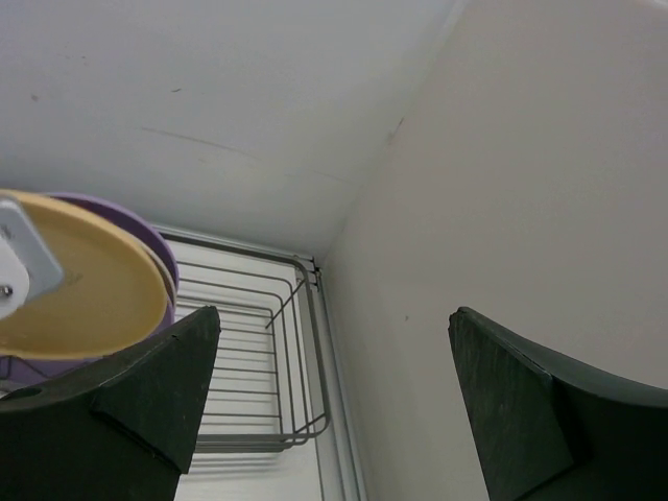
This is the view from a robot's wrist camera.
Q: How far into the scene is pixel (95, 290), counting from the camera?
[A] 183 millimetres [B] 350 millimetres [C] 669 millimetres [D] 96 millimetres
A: [B]
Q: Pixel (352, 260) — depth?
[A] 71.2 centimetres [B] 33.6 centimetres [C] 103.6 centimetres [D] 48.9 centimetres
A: [A]
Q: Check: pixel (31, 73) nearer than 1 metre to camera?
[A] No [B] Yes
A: [B]
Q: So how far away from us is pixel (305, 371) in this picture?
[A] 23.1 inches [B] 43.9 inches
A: [A]
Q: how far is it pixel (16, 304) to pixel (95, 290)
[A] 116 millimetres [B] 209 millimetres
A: [B]
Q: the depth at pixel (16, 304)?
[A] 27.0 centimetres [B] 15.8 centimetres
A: [B]
